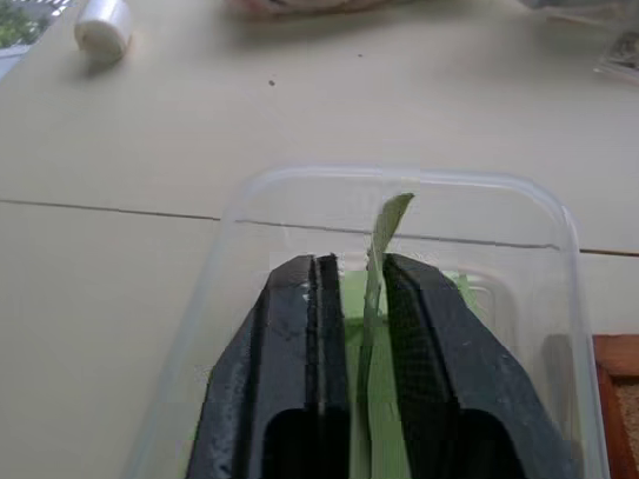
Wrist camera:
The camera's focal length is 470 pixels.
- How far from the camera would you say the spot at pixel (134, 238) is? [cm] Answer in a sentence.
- The camera depth at the spot at pixel (134, 238) is 26 centimetres.
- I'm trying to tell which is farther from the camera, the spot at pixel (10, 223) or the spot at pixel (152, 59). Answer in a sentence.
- Given the spot at pixel (10, 223) and the spot at pixel (152, 59), the farther one from the lens is the spot at pixel (152, 59).
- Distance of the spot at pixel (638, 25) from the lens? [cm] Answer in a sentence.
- From where the picture was taken, the spot at pixel (638, 25) is about 26 centimetres away.
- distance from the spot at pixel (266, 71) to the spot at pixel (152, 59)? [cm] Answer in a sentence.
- distance from the spot at pixel (266, 71) to the spot at pixel (152, 59) is roughly 11 centimetres
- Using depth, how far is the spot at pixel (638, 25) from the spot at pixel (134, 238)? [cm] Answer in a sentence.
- The distance from the spot at pixel (638, 25) to the spot at pixel (134, 238) is 31 centimetres.
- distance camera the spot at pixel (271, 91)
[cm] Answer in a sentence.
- The z-distance from the camera to the spot at pixel (271, 91) is 31 centimetres.
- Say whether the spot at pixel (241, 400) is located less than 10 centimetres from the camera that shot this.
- Yes.
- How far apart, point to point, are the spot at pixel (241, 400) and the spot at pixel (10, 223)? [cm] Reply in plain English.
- Straight-line distance, the spot at pixel (241, 400) to the spot at pixel (10, 223): 30 centimetres.
